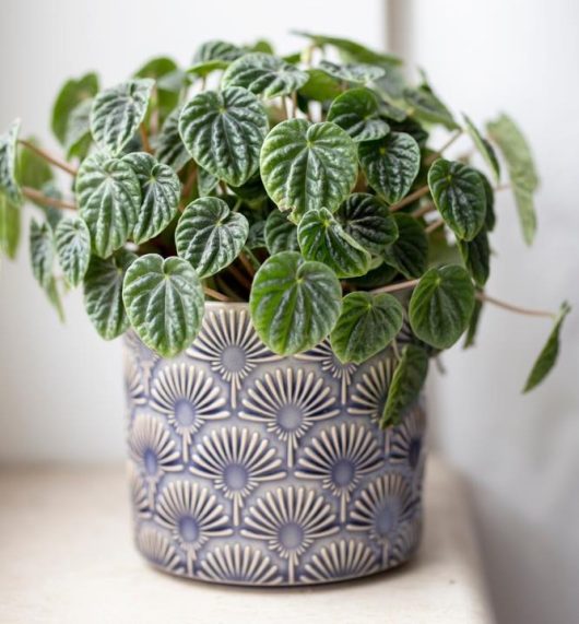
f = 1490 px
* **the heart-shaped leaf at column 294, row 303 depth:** 65 cm.
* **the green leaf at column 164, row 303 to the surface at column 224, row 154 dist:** 7 cm.
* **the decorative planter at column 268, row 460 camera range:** 72 cm.
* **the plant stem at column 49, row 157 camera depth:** 75 cm.
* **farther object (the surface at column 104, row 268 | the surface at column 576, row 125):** The surface at column 576, row 125.
